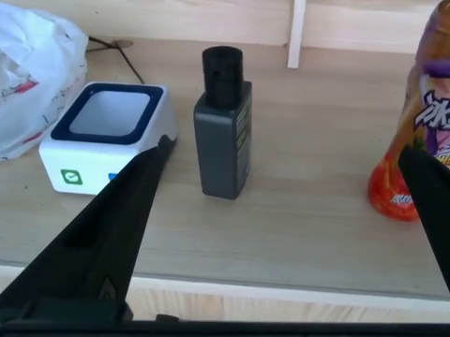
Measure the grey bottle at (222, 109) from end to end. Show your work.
Actual size ≈ 14.0 cm
Edge pixels: (220, 196), (224, 46)
Size in the image = √((224 - 220)² + (196 - 46)²) = 150 px
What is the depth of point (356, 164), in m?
0.363
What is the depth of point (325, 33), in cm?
59.2
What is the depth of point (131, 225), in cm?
9.5
